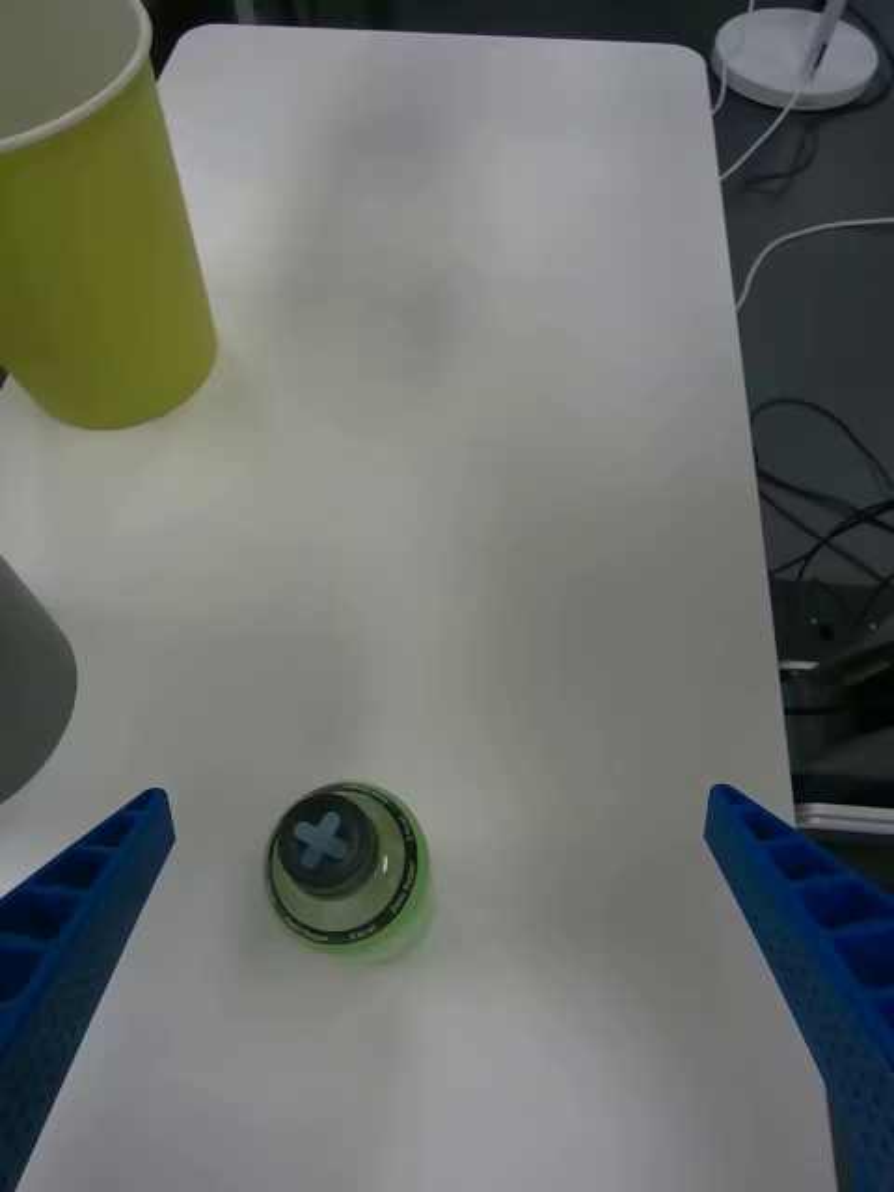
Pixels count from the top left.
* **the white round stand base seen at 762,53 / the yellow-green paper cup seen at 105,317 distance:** 2.422m.
